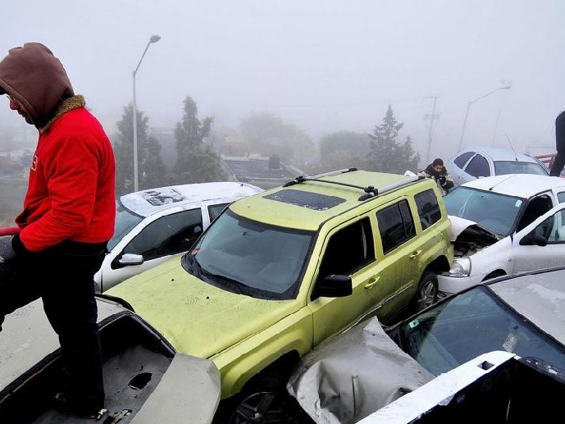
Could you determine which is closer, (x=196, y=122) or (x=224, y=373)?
(x=224, y=373)

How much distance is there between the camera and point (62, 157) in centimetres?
179

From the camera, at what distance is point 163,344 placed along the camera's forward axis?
2558mm

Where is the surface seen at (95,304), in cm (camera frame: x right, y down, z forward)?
(-102, 50, 217)

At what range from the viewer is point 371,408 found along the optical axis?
2494 mm

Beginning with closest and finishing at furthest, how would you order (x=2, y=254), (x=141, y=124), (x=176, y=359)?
(x=2, y=254), (x=176, y=359), (x=141, y=124)

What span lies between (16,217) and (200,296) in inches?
62.6

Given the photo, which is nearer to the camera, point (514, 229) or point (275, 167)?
point (514, 229)

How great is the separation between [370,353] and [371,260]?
1236mm

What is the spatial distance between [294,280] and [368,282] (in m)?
0.83

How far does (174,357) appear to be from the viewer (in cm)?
244

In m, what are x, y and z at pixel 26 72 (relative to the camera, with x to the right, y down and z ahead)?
(-1.13, -0.62, 1.79)

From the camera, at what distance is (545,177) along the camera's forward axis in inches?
271

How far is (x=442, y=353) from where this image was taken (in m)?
3.01

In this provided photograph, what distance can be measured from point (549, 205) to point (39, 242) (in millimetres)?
6578

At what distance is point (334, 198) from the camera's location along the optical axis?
4.34 meters

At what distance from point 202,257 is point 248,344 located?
133 cm

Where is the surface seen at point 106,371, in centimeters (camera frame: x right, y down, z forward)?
(-114, 103, 258)

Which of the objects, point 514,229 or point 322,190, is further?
point 514,229

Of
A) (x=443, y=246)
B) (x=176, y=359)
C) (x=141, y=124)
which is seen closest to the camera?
(x=176, y=359)

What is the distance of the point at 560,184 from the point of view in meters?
6.36

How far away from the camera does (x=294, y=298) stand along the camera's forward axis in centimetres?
324

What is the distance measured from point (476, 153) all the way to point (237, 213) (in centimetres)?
881
